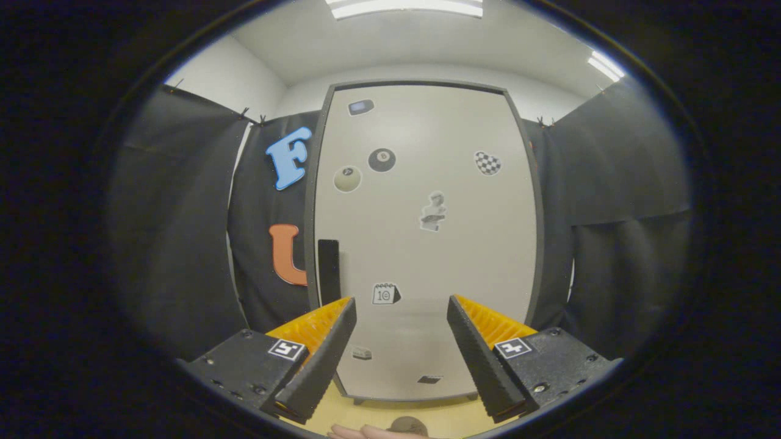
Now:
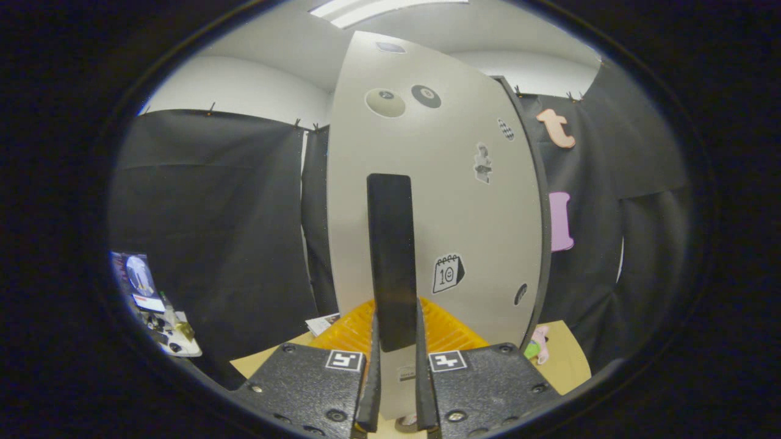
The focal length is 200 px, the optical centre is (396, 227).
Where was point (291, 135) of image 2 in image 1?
[234, 125]
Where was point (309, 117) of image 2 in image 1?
[259, 108]
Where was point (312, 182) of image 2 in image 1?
[244, 182]
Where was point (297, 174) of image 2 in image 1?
[230, 171]
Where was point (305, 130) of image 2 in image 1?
[250, 122]
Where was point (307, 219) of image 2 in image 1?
[234, 225]
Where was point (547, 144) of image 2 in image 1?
hidden
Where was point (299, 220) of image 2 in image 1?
[225, 226]
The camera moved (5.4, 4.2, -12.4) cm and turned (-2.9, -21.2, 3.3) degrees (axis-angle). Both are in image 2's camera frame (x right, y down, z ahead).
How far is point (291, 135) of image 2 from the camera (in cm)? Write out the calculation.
In image 1: (234, 125)
Lens distortion: too large to triangulate
Depth ≈ 110.6 cm
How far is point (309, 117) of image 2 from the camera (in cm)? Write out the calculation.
In image 1: (259, 108)
Lens distortion: too large to triangulate
Depth ≈ 164.0 cm
